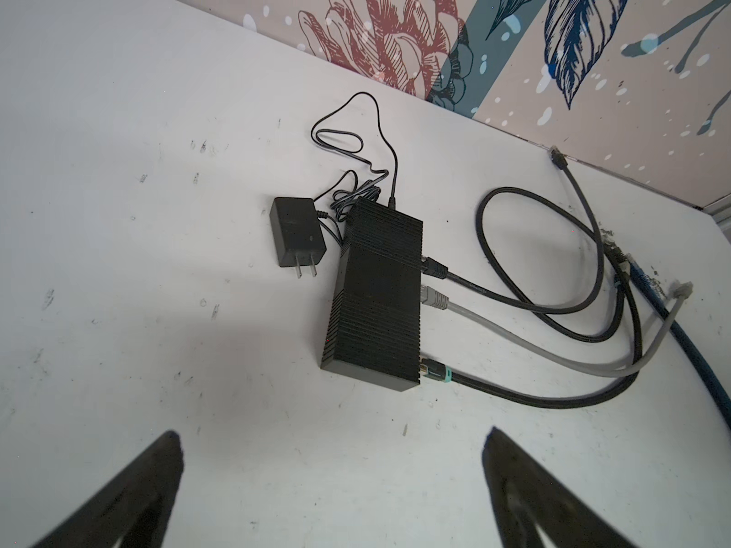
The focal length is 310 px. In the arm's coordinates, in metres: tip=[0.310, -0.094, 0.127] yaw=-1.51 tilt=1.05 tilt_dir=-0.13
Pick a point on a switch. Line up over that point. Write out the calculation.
Switch: at (378, 293)
Spot straight below the gripper: (268, 459)
Error right in the image: about 0.069 m
Error up in the image: about 0.102 m
Image right, in the arm's axes = (cos(yaw), sin(yaw)) = (cos(-1.51), sin(-1.51)) = (0.061, -0.998)
Image up, in the arm's axes = (-sin(yaw), cos(yaw)) = (0.998, 0.061)
Move = error right * image right + error up * image up = 0.069 * (0.061, -0.998) + 0.102 * (0.998, 0.061) = (0.106, -0.063) m
Goal = tip + move = (0.310, -0.094) + (0.106, -0.063) = (0.416, -0.157) m
Distance to move = sqrt(0.106^2 + (-0.063)^2) = 0.123 m
Already lined up (within 0.02 m)? 0.123 >= 0.02, so no
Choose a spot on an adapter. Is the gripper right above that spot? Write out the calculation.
Adapter: at (297, 234)
Spot straight below the gripper: (268, 459)
Error right in the image: about 0.005 m
Error up in the image: about 0.142 m
Image right, in the arm's axes = (cos(yaw), sin(yaw)) = (cos(-1.51), sin(-1.51)) = (0.061, -0.998)
Image up, in the arm's axes = (-sin(yaw), cos(yaw)) = (0.998, 0.061)
Move = error right * image right + error up * image up = 0.005 * (0.061, -0.998) + 0.142 * (0.998, 0.061) = (0.142, 0.004) m
Goal = tip + move = (0.310, -0.094) + (0.142, 0.004) = (0.452, -0.090) m
Distance to move = sqrt(0.142^2 + 0.004^2) = 0.142 m
Lined up (within 0.02 m)? 0.142 >= 0.02, so no
